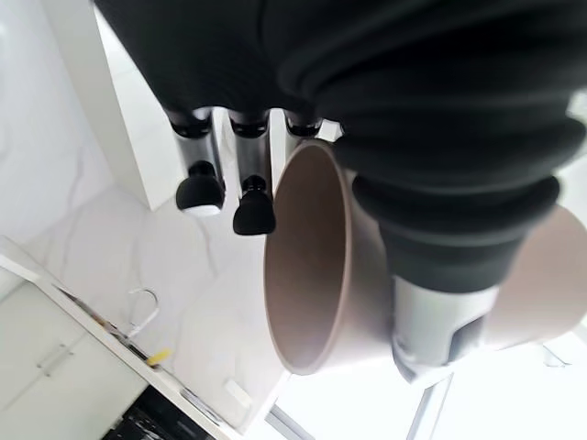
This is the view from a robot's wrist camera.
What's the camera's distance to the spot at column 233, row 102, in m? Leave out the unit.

0.086

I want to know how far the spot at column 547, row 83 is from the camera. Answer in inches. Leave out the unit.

1.7

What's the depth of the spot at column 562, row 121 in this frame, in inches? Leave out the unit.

1.9

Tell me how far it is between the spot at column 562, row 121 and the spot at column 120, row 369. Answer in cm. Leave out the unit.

169.6

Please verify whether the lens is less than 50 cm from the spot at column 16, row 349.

no

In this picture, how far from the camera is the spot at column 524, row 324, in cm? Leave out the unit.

11.8

